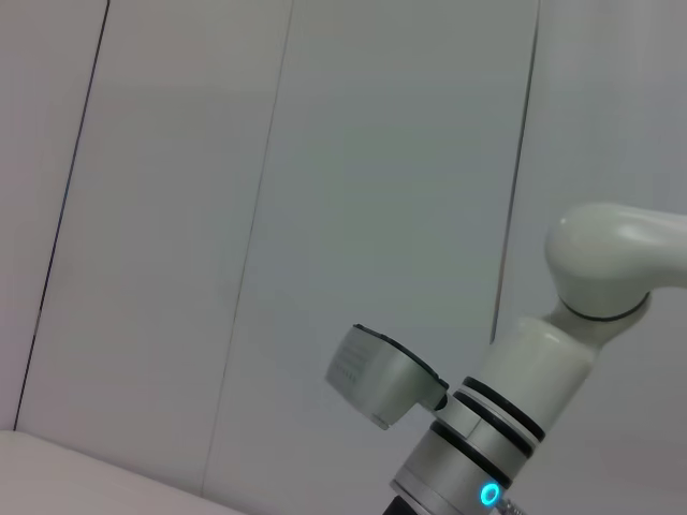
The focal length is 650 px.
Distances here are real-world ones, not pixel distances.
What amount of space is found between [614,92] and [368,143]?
325 mm

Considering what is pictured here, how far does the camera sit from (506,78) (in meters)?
0.87

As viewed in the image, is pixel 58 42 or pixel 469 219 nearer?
pixel 469 219

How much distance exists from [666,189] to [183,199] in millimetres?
701

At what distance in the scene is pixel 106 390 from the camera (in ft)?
3.48

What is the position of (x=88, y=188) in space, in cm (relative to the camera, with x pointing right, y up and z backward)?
(-43.5, 13.0, -115.5)

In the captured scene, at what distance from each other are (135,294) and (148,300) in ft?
0.10

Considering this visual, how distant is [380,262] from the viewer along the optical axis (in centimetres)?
89.8

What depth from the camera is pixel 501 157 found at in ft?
2.80

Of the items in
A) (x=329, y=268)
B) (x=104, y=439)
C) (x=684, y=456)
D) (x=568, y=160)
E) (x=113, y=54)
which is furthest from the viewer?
(x=113, y=54)

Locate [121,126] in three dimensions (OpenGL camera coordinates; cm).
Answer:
(-37.5, 23.8, -115.0)

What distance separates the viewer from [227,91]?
1.07 m

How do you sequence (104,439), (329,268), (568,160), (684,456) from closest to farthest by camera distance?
(684,456) → (568,160) → (329,268) → (104,439)

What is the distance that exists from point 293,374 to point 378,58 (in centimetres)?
47.7

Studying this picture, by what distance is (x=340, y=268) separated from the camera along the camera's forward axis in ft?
3.02

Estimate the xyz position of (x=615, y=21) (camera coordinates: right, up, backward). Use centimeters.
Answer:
(35.0, 30.2, -82.8)

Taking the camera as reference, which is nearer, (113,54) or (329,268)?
(329,268)

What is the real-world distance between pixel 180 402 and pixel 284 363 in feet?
0.62

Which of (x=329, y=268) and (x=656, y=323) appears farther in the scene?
(x=329, y=268)

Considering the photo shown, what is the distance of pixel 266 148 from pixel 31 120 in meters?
0.41

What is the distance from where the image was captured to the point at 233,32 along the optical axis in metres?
1.09

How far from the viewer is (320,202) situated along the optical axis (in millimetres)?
958

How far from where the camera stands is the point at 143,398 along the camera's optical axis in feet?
3.37
